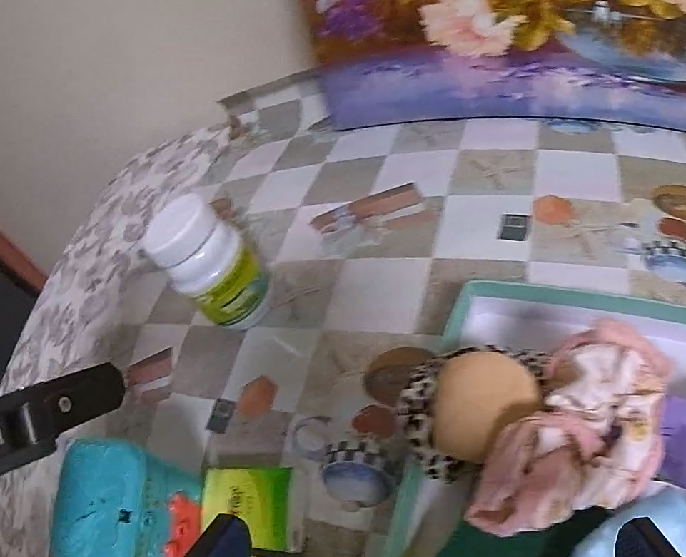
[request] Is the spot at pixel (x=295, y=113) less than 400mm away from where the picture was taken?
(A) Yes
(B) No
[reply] (B)
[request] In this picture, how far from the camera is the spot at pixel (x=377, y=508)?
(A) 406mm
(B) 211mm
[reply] (B)
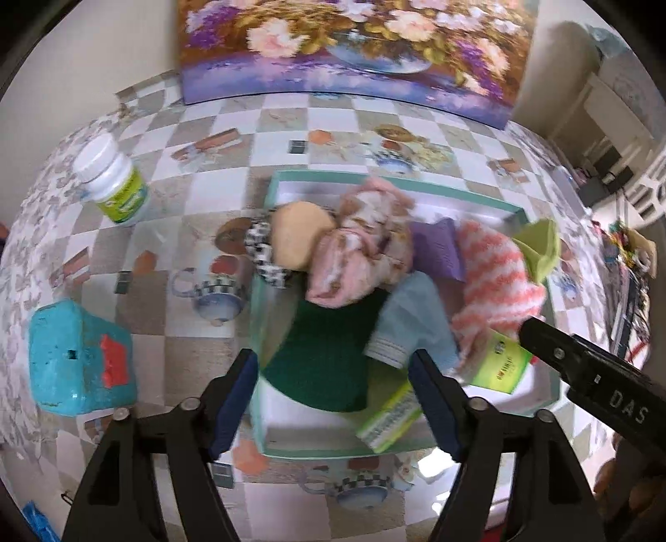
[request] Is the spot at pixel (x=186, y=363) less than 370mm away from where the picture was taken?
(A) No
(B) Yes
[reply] (B)
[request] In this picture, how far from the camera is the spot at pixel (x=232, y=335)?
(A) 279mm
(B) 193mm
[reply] (B)
